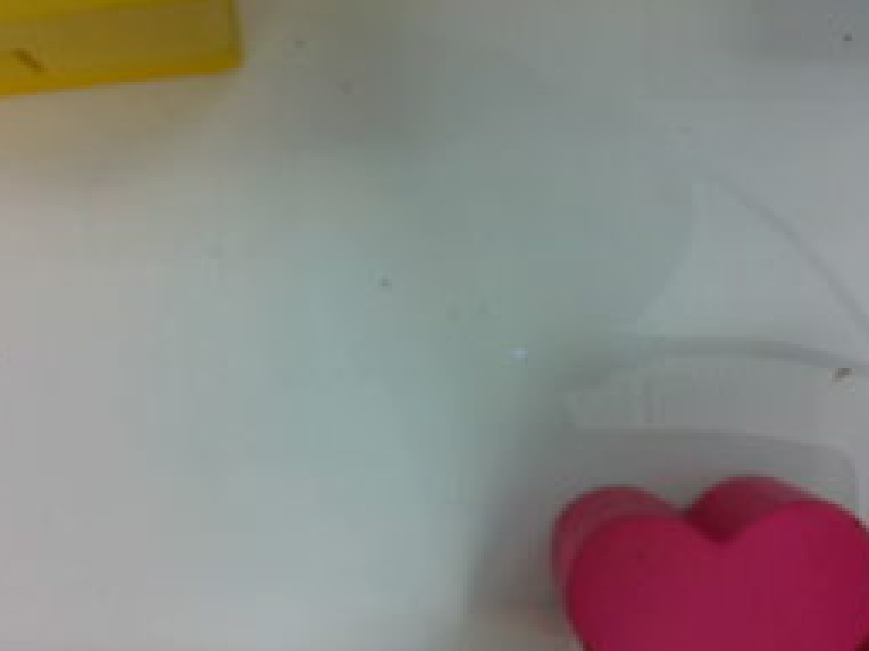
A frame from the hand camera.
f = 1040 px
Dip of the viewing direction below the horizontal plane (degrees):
87
